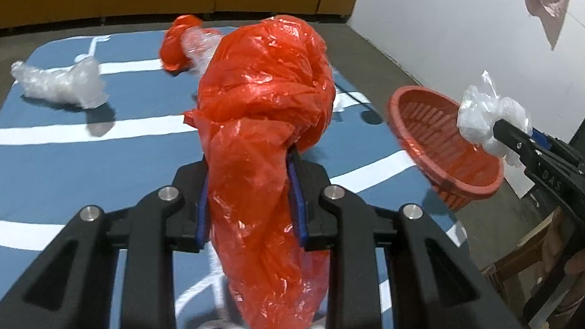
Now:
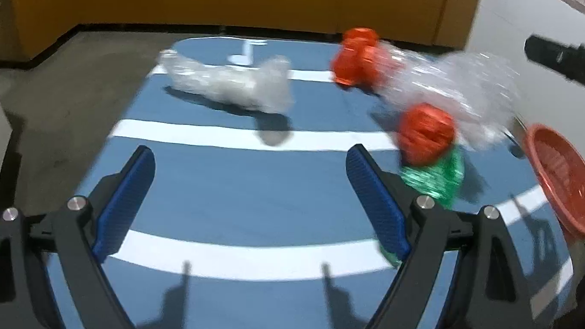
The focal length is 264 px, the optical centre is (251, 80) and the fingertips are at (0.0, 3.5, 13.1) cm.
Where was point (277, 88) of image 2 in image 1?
[85, 87]
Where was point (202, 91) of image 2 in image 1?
[44, 95]
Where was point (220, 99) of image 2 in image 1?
[58, 100]
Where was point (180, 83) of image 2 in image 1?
[29, 91]
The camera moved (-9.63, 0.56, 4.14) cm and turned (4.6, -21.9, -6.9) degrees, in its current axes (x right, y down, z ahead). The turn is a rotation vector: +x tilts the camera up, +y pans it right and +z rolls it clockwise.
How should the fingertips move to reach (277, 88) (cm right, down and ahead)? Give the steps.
In image 1: (85, 87)
Lens distortion: too large to triangulate
Depth by eye ≈ 24.5 cm
Right of the camera = (x − centre x) × depth ÷ focal length = (277 − 251) × 24.5 ÷ 264 = 2.4 cm
Down from the camera = (y − centre y) × depth ÷ focal length = (88 − 80) × 24.5 ÷ 264 = 0.7 cm
From the fingertips = (right, down, depth) − fingertips = (2.4, 0.7, 24.5) − (0.0, 3.5, 13.1) = (2.4, -2.8, 11.4) cm
Between the fingers? no
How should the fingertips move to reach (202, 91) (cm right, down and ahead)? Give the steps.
In image 1: (44, 95)
Lens distortion: too large to triangulate
Depth by eye ≈ 30.6 cm
Right of the camera = (x − centre x) × depth ÷ focal length = (202 − 251) × 30.6 ÷ 264 = -5.7 cm
Down from the camera = (y − centre y) × depth ÷ focal length = (91 − 80) × 30.6 ÷ 264 = 1.3 cm
From the fingertips = (right, down, depth) − fingertips = (-5.7, 1.3, 30.6) − (0.0, 3.5, 13.1) = (-5.7, -2.2, 17.5) cm
Between the fingers? no
